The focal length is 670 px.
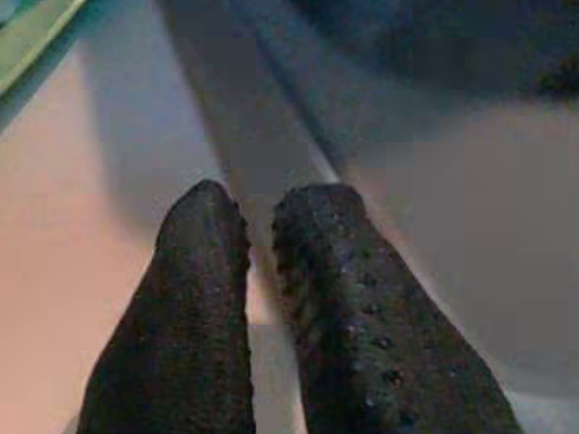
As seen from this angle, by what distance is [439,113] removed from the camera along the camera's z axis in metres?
0.142

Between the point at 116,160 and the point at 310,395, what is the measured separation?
12.5 centimetres

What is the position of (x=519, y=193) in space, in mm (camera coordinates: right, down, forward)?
(40, -4, 123)

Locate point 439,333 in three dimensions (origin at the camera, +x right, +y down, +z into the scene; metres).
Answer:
(0.015, 0.012, 0.071)

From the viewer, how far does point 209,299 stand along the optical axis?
2.86 inches

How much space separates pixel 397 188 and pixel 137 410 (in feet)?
0.274

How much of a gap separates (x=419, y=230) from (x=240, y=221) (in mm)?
45

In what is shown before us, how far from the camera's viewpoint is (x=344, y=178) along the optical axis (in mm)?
141

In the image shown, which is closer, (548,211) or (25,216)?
(548,211)

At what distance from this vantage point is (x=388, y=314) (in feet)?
0.233

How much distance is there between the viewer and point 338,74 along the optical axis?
0.164m

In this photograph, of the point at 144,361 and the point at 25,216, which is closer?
the point at 144,361

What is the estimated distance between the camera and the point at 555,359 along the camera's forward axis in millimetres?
104

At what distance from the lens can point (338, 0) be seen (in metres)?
0.405

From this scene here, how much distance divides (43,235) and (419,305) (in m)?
0.133

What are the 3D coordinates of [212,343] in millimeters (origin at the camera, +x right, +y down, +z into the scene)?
(-8, 13, 68)

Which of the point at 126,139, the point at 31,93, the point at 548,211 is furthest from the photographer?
the point at 31,93

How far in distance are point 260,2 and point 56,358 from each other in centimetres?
11.9

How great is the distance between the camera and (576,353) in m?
0.103

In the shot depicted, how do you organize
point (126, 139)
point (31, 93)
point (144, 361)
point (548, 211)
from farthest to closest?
point (31, 93) → point (126, 139) → point (548, 211) → point (144, 361)

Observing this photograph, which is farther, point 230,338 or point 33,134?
point 33,134

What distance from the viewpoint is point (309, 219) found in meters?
0.085

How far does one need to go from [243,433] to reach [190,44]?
0.158 m
